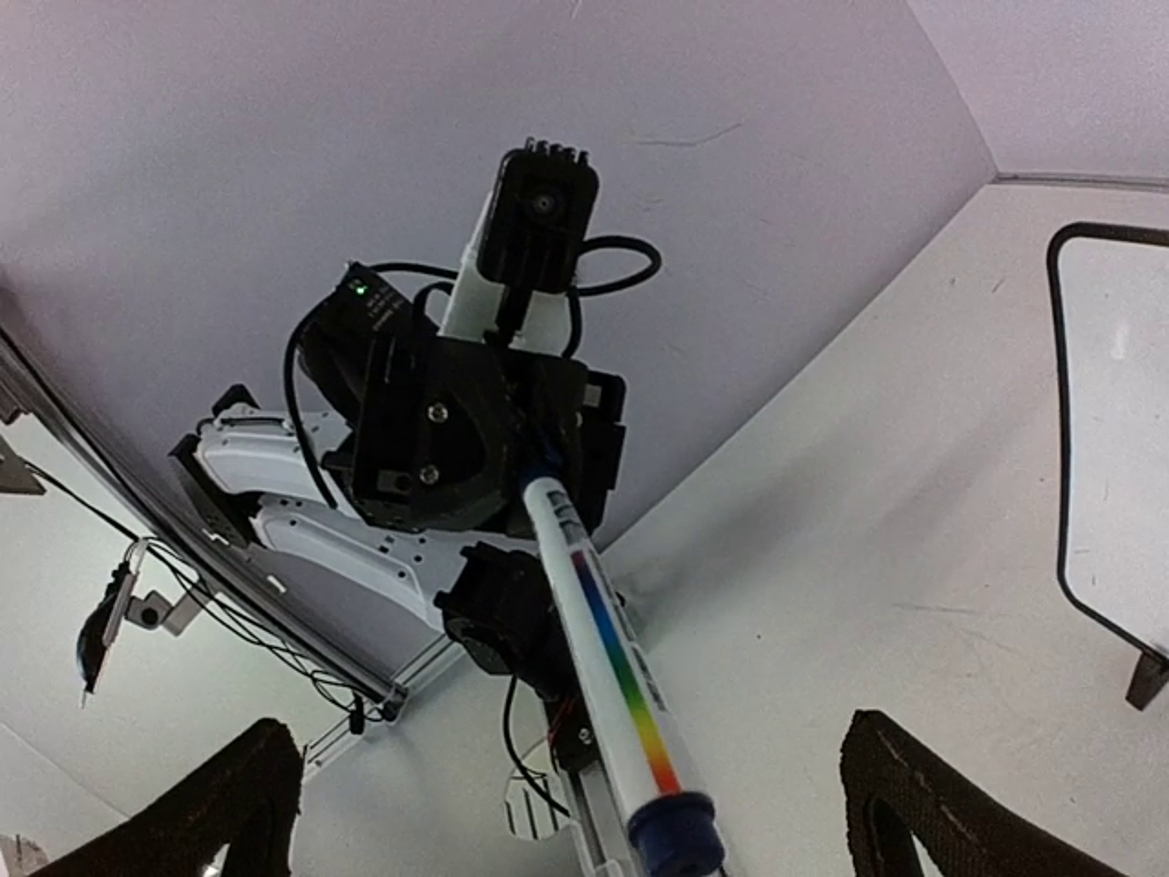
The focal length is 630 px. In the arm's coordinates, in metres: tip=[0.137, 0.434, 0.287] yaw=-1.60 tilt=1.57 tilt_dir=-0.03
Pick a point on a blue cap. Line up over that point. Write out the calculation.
Blue cap: pixel (671, 830)
Where the gripper would land: below the image
Error right in the image ≈ 0.022 m
Error up in the image ≈ -0.027 m (measured in the arm's xy plane; from this camera angle, the point appears above the landing spot)
Image right, in the arm's axes = (cos(yaw), sin(yaw)) = (cos(-1.60), sin(-1.60)) = (-0.029, -1.000)
Image up, in the arm's axes = (-sin(yaw), cos(yaw)) = (1.000, -0.029)
Move = error right · image right + error up · image up = 0.022 · (-0.029, -1.000) + (-0.027) · (1.000, -0.029) = (-0.028, -0.021) m
New position = tip + move = (0.137, 0.434) + (-0.028, -0.021) = (0.109, 0.413) m
Distance to move = √((-0.028)² + (-0.021)²) = 0.035 m
Lined up before the move (within 0.02 m)? 0.035 ≥ 0.02, so no
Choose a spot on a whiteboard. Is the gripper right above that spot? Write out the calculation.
Whiteboard: pixel (1105, 269)
Where the gripper would land: below the image
Error right in the image ≈ 0.204 m
Error up in the image ≈ 0.127 m
Image right, in the arm's axes = (cos(yaw), sin(yaw)) = (cos(-1.60), sin(-1.60)) = (-0.029, -1.000)
Image up, in the arm's axes = (-sin(yaw), cos(yaw)) = (1.000, -0.029)
Move = error right · image right + error up · image up = 0.204 · (-0.029, -1.000) + 0.127 · (1.000, -0.029) = (0.121, -0.208) m
New position = tip + move = (0.137, 0.434) + (0.121, -0.208) = (0.258, 0.226) m
Distance to move = √(0.121² + (-0.208)²) = 0.241 m
Lined up (within 0.02 m)? 0.241 ≥ 0.02, so no
